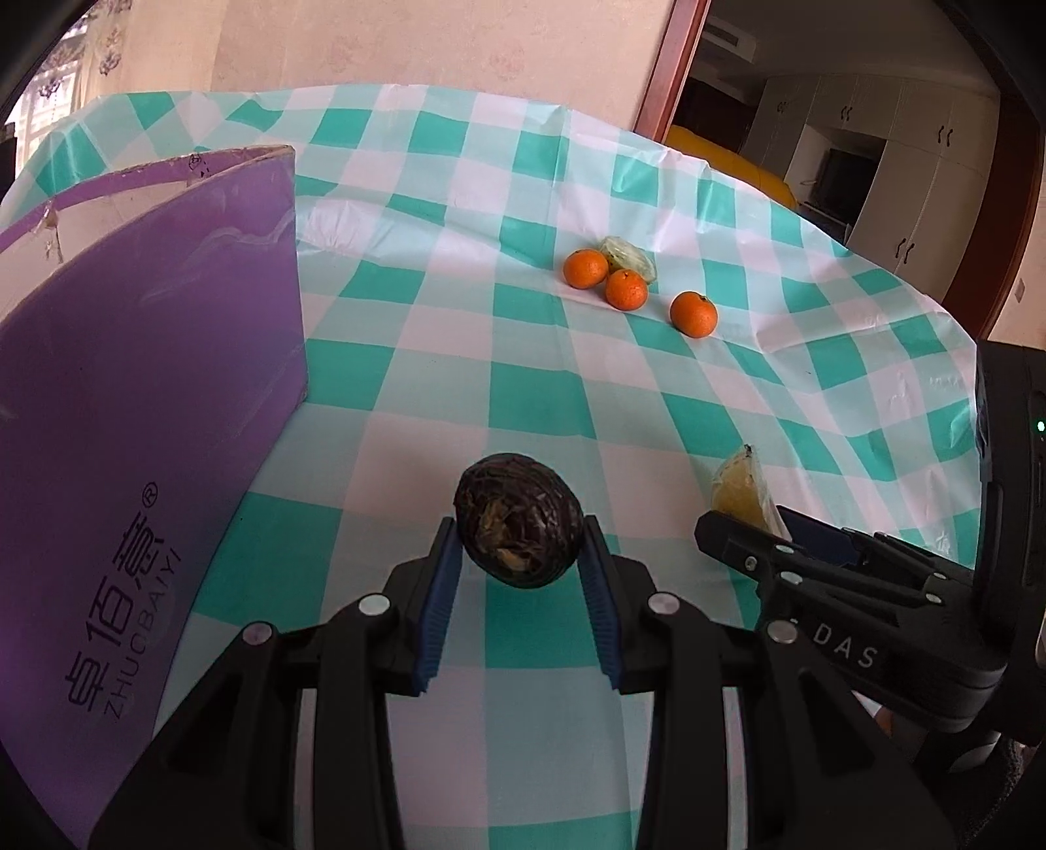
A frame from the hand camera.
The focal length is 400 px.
> Drawing a vertical divider line midway between the dark wrinkled fruit near <517, 512> and the orange near <695, 314>, which side of it is the dark wrinkled fruit near <517, 512> on, left or right?
[A] left
[B] right
[A]
> After mirroring the image left-to-right, would the orange near <695, 314> sit to the right or left of the dark wrinkled fruit near <517, 512>?
[A] left
[B] right
[A]
> Moving the orange near <695, 314> and the dark wrinkled fruit near <517, 512> only sideways so that one eclipses the other as seen from the camera, which gets eclipsed, the dark wrinkled fruit near <517, 512> or the orange near <695, 314>?
[A] the dark wrinkled fruit
[B] the orange
[B]
